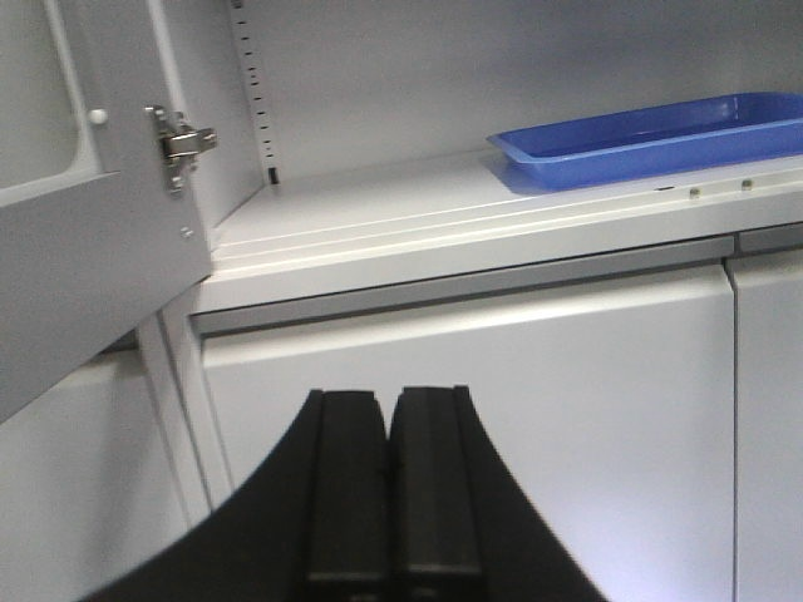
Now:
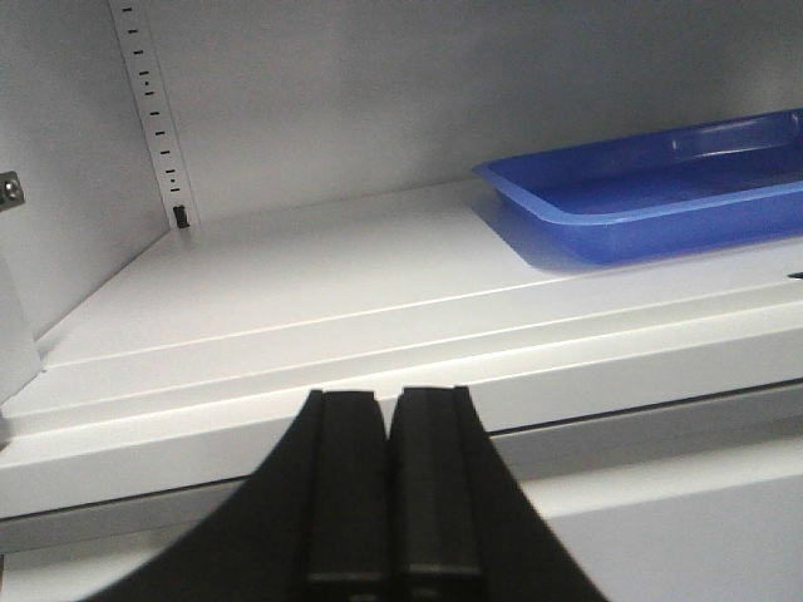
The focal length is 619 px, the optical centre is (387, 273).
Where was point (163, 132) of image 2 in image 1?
[263, 112]
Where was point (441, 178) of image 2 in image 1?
[467, 149]
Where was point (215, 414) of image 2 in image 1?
[324, 258]
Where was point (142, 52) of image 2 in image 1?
[251, 53]
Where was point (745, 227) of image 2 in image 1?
[642, 166]
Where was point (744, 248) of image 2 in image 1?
[642, 180]
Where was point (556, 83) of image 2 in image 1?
[557, 76]
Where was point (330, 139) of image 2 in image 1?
[384, 119]
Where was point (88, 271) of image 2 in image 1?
[224, 202]
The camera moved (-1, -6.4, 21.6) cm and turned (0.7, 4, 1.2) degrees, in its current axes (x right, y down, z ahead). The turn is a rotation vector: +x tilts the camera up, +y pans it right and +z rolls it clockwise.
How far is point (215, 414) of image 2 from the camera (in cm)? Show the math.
In image 1: (324, 258)
Lens distortion: small
Corrected for the turn = (324, 258) rotated by (-0.7, -4, -1.2) degrees = (280, 267)
Parallax in y = 267 − 414 = -147 px
Pixels from centre = 267 − 273 = -6 px
Depth = (focal length × move down − pixels from centre × move ahead) / parallax = (619 × (-6.4) − (-6) × 21.6) / (-147) = (-3961.6 − (-129.6)) / (-147) = -3832 / (-147) = 26.1 cm
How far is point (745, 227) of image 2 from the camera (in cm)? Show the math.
In image 1: (642, 166)
Lens distortion: small
Corrected for the turn = (642, 166) rotated by (-0.7, -4, -1.2) degrees = (590, 172)
Parallax in x = 590 − 745 = -155 px
Pixels from centre = 590 − 387 = 203 px
Depth = (focal length × move right − pixels from centre × move ahead) / parallax = (619 × (-1) − 203 × 21.6) / (-155) = (-619 − 4384.8) / (-155) = -5003.8 / (-155) = 32.3 cm
